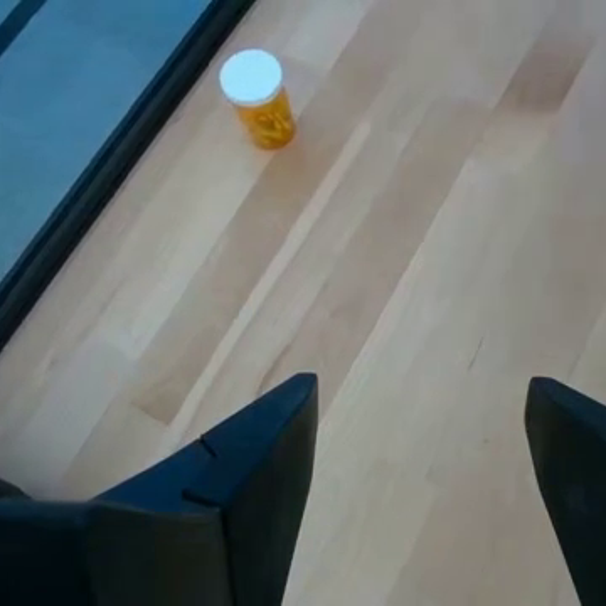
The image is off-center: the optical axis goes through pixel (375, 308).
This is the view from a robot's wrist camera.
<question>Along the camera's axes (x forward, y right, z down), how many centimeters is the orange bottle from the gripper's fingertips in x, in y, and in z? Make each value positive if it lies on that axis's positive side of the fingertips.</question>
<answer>(28.2, -9.8, -18.7)</answer>
